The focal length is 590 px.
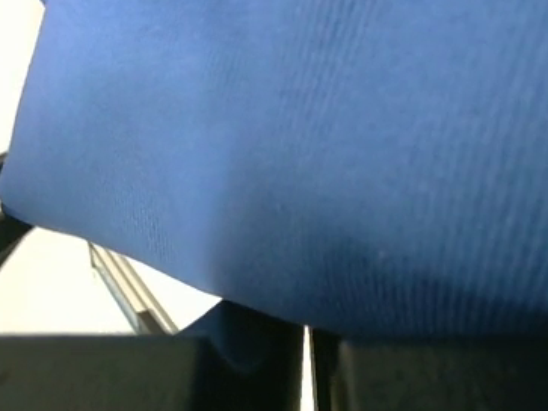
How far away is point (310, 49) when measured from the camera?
8.8 centimetres

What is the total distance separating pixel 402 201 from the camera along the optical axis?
0.079 m

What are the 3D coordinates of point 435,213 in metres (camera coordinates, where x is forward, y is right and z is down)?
(0.076, 0.021, 0.001)

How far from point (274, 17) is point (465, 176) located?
4.1 cm

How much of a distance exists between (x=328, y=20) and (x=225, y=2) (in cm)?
2.3

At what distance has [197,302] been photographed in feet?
1.365

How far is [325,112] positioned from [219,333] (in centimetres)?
3.5

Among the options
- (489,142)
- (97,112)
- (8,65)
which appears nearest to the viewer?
(489,142)

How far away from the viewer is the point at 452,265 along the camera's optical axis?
7.6 cm

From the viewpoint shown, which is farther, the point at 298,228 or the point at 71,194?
the point at 71,194

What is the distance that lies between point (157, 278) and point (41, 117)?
0.374 m

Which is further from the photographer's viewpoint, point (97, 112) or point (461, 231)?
point (97, 112)

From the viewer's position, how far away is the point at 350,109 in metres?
0.084

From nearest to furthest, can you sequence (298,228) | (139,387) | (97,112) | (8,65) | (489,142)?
(139,387)
(489,142)
(298,228)
(97,112)
(8,65)

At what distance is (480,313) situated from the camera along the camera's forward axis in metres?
0.075

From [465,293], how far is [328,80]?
0.118 ft

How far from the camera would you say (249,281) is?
98 millimetres

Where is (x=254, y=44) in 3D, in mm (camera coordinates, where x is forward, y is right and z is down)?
(96, -3, -27)

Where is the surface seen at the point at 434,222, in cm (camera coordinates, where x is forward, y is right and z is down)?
(7.6, 2.1, 0.2)

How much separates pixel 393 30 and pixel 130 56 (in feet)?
0.183

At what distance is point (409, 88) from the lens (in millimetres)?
76

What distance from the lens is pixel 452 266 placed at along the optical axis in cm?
7.6

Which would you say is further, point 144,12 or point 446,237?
point 144,12
